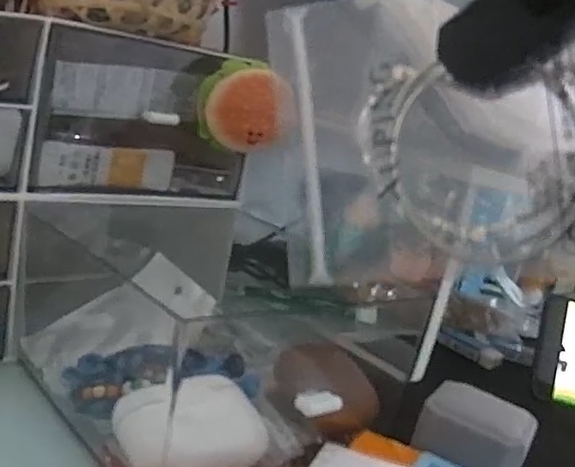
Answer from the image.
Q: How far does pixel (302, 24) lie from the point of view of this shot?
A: 6.7 inches
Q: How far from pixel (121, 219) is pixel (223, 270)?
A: 3.4 inches
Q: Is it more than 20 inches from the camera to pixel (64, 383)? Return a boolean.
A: False
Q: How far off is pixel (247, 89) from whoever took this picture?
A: 13.8 inches
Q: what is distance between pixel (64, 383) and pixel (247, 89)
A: 7.4 inches
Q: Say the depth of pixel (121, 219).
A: 14.0 inches
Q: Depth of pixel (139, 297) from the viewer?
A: 8.5 inches
